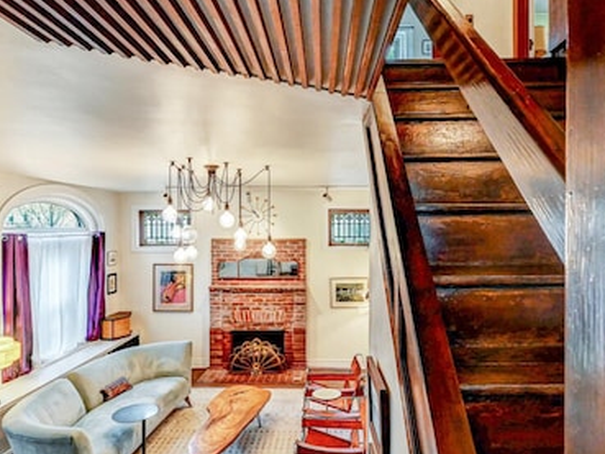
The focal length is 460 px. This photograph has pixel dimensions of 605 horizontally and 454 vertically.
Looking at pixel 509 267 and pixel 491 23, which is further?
pixel 491 23

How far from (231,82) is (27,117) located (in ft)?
4.31

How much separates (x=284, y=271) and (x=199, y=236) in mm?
1511

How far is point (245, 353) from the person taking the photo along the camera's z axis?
7400 millimetres

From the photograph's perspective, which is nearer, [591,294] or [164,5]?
[591,294]

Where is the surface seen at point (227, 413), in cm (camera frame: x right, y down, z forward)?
(-81, 203, 506)

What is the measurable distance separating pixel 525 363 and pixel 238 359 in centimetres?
659

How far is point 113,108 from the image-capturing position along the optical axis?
2.37m

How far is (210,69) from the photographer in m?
1.91

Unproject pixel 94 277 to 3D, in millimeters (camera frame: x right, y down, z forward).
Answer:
(-3084, 749, 6918)

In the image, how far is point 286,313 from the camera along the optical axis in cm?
743

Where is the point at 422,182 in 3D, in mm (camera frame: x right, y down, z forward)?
(512, -190, 1933)

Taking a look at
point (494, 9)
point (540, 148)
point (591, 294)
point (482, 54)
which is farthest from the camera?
point (494, 9)

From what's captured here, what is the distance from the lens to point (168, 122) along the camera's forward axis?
2.67 metres

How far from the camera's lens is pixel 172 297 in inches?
300

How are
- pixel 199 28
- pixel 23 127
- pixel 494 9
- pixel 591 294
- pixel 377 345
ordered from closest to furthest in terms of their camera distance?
pixel 591 294 < pixel 199 28 < pixel 377 345 < pixel 23 127 < pixel 494 9

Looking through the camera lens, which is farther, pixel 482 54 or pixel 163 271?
pixel 163 271

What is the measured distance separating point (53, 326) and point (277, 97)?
210 inches

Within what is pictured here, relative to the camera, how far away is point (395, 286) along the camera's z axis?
1.31 meters

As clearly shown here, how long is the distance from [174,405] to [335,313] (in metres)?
2.79

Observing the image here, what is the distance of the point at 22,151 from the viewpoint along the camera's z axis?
370 centimetres

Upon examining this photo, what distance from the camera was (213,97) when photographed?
224 cm

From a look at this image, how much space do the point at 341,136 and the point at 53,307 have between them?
4.92 meters
